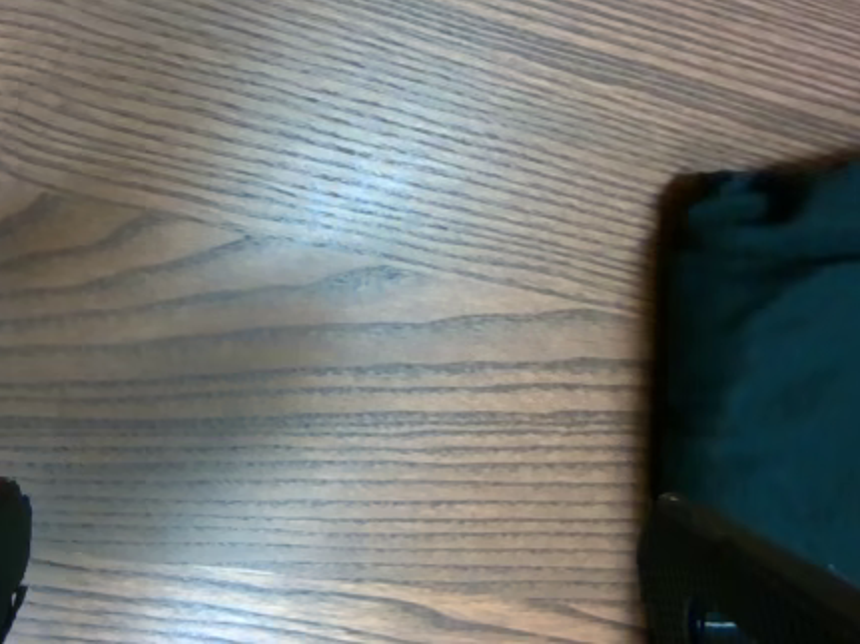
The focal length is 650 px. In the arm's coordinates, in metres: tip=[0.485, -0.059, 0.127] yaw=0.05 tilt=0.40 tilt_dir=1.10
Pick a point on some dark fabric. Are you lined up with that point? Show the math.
Dark fabric: pixel (813, 423)
Going straight down, the gripper lands at: (258, 340)
Gap right in the picture: about 0.215 m
Gap up in the picture: about -0.036 m
Picture right, in the arm's axes = (cos(yaw), sin(yaw)) = (cos(0.05), sin(0.05)) = (0.999, 0.050)
Picture up, in the arm's axes = (-sin(yaw), cos(yaw)) = (-0.050, 0.999)
Move = gap right * picture right + gap up * picture up = 0.215 * (0.999, 0.050) + (-0.036) * (-0.050, 0.999) = (0.217, -0.025) m
New position = tip + move = (0.485, -0.059) + (0.217, -0.025) = (0.702, -0.084) m
Distance to move = sqrt(0.217^2 + (-0.025)^2) = 0.218 m
Lined up (within 0.02 m)? 0.218 >= 0.02, so no
